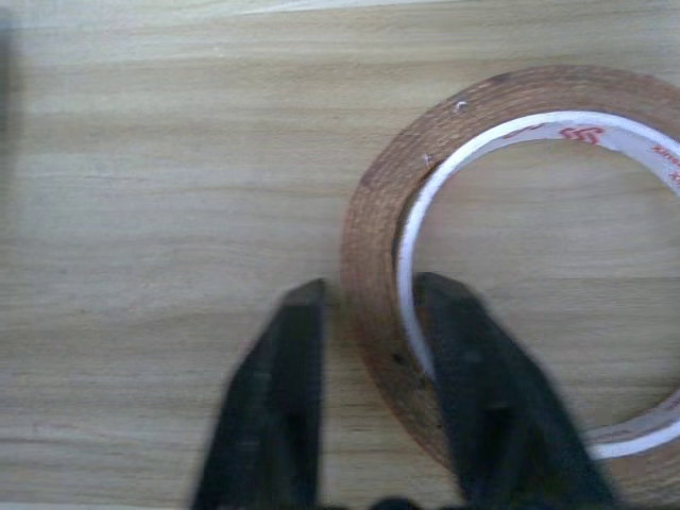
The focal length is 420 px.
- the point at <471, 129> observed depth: 10.8 cm
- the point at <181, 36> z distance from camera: 12.3 cm
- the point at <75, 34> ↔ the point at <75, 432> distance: 11.5 cm
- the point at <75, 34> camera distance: 12.5 cm
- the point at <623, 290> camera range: 10.7 cm
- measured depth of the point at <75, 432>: 11.0 cm
